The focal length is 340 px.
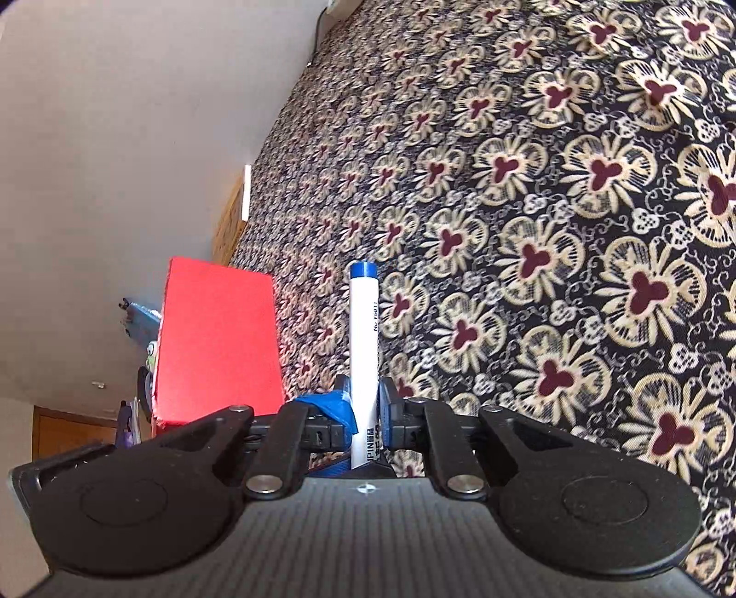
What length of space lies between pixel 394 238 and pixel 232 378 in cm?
21.7

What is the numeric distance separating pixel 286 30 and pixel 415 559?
66.6 cm

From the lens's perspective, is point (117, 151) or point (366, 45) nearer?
point (366, 45)

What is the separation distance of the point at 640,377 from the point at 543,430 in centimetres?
7.6

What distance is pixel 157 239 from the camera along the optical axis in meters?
0.78

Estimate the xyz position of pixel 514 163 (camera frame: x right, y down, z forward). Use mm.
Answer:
(84, -78, 174)

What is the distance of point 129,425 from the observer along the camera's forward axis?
1.16 metres

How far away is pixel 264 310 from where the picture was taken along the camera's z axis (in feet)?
1.33

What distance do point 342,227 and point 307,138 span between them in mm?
203

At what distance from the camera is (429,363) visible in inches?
8.16

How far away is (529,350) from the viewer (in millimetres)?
154

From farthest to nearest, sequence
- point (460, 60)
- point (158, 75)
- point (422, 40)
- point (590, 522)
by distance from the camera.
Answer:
point (158, 75)
point (422, 40)
point (460, 60)
point (590, 522)

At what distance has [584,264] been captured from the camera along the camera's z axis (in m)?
0.14

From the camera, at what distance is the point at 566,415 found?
0.430ft

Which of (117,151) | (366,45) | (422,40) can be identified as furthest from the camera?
(117,151)

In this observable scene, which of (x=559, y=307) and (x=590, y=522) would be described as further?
(x=559, y=307)

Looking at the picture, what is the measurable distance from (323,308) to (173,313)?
0.549ft

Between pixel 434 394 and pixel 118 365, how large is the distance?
5.430ft

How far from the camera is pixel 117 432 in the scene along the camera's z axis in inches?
44.06

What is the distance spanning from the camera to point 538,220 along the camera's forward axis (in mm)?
160

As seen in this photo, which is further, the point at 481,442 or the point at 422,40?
the point at 422,40

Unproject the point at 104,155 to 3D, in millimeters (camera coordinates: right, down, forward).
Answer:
(-583, -318, 537)

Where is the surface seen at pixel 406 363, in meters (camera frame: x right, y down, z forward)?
(0.025, 0.042, 0.222)
